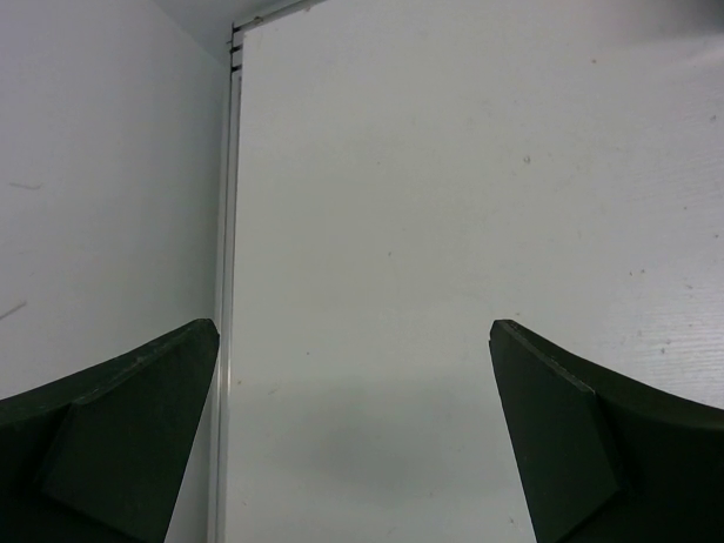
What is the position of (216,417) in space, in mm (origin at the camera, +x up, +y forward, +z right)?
(-150, 464, -149)

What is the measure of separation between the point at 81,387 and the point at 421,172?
36.7 cm

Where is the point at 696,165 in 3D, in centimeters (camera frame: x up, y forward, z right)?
(7.8, 32.5, 24.7)

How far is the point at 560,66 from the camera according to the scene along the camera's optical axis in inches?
15.18

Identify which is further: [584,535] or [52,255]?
[52,255]

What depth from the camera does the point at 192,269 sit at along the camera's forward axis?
577mm

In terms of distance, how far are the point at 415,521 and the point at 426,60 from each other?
0.416 metres

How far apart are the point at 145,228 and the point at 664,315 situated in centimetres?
51.3

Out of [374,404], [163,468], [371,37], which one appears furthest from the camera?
[371,37]

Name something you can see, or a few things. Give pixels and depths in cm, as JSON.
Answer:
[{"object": "metal rail", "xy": [228, 286], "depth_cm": 49.2}, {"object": "bare desk", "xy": [461, 226], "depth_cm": 39.1}]

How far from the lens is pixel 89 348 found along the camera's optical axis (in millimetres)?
443

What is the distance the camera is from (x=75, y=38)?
1.539 feet

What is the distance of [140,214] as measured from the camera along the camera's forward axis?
517 mm

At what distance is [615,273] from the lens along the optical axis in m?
0.332

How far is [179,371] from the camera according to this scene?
4.78 inches

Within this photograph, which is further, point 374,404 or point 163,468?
point 374,404

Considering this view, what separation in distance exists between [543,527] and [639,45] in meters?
0.400

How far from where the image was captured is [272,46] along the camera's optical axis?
21.15 inches
